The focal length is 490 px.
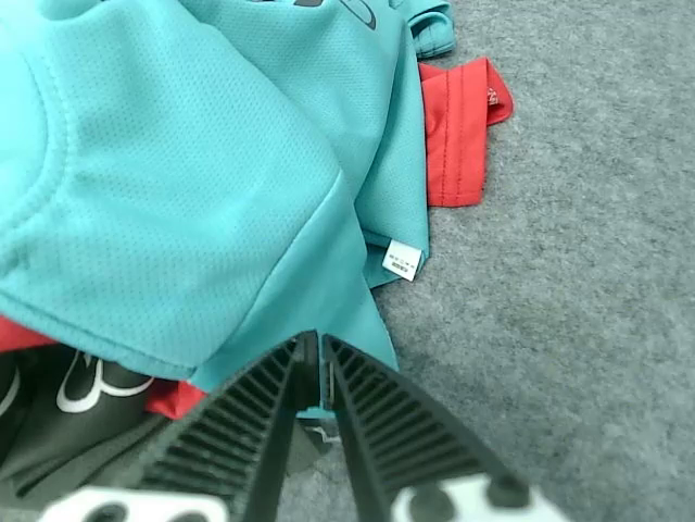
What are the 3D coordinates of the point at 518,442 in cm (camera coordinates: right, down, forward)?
(6.4, 6.6, 18.2)

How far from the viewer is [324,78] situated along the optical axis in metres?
0.181

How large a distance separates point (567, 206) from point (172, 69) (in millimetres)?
178

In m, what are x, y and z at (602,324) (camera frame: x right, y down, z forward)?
(0.105, 0.025, 0.203)

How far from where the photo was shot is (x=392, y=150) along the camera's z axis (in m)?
0.201

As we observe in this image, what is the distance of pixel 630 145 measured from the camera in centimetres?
24.2

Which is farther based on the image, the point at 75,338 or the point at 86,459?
the point at 86,459

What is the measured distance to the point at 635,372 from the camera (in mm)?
195

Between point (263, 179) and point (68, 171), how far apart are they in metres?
0.045

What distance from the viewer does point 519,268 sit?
0.211m

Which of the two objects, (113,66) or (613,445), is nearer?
(113,66)

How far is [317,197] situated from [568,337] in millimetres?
127

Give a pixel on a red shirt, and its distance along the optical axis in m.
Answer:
(456, 131), 0.210 m

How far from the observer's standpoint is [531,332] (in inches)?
7.87

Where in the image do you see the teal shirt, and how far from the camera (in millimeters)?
[186,185], 118 millimeters

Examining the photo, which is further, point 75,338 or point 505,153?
point 505,153

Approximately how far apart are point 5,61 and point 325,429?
0.144 meters

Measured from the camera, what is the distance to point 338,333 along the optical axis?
160 mm

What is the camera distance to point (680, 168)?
0.238 m
